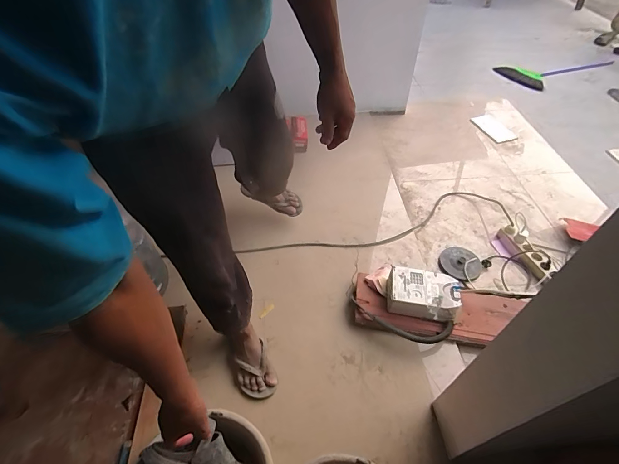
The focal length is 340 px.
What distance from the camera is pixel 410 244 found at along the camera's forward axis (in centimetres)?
127.3

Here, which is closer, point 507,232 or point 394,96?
point 507,232

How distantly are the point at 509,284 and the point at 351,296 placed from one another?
0.591m

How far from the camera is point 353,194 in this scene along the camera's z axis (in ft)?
4.623

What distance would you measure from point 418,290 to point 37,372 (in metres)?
1.052

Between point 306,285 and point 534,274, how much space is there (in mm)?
809

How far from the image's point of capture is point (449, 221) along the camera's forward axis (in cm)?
136.2

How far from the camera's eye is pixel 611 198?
1764mm

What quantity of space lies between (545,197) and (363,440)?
123.8 cm

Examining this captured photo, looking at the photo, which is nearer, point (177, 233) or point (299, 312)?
point (177, 233)

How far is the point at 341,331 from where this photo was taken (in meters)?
1.056

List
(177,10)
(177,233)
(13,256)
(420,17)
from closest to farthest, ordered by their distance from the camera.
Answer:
(13,256)
(177,10)
(177,233)
(420,17)

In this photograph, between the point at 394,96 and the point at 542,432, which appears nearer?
the point at 542,432

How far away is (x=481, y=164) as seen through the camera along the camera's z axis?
1615 mm

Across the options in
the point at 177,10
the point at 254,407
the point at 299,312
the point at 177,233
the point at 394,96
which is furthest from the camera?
the point at 394,96

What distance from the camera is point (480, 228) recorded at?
53.72 inches

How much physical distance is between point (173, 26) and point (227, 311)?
65.2cm

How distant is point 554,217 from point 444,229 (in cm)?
44.6

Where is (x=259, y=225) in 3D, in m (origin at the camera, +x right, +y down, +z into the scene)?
(-0.190, -0.025, 1.285)

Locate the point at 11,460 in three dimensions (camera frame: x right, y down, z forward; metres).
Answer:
(-0.648, 0.497, 0.731)

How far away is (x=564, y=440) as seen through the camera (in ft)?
2.186

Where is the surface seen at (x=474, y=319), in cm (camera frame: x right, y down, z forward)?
(53.2, 28.2, 108.7)

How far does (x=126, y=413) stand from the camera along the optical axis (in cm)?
80.5
